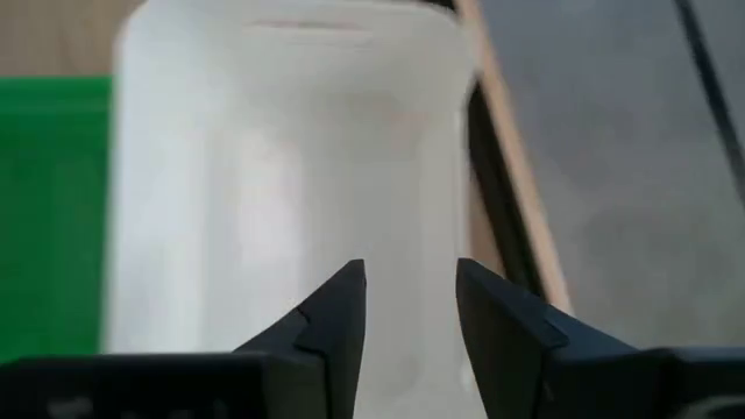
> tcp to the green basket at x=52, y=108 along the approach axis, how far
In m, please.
0.135 meters.
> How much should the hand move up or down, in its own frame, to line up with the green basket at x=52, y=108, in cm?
Up by 3.4 centimeters.
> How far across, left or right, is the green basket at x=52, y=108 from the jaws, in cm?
Left by 20.6 centimeters.
